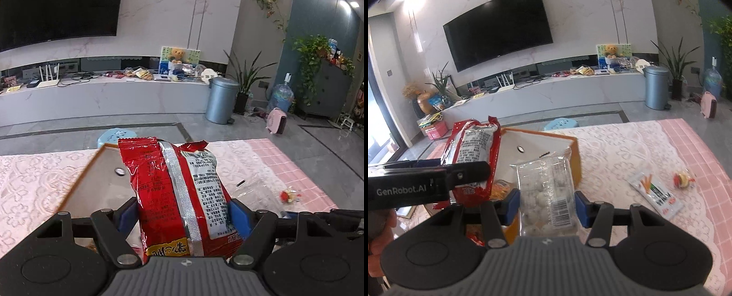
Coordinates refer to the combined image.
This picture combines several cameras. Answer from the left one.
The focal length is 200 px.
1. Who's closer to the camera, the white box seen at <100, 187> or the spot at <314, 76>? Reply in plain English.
The white box seen at <100, 187>, by the look of it.
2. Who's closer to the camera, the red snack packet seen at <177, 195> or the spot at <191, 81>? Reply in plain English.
The red snack packet seen at <177, 195>, by the look of it.
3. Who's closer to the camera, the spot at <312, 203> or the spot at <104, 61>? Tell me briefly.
The spot at <312, 203>, by the look of it.
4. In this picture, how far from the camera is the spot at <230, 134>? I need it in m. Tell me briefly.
Estimated at 1.65 meters.
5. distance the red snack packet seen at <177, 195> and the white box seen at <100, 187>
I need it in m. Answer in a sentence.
It comes to 0.31 meters.
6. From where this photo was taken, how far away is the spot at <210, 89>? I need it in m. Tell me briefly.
About 1.73 meters from the camera.
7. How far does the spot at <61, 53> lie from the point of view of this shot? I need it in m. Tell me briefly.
1.38 meters.
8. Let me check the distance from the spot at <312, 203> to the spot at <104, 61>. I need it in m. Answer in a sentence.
My estimate is 1.87 meters.
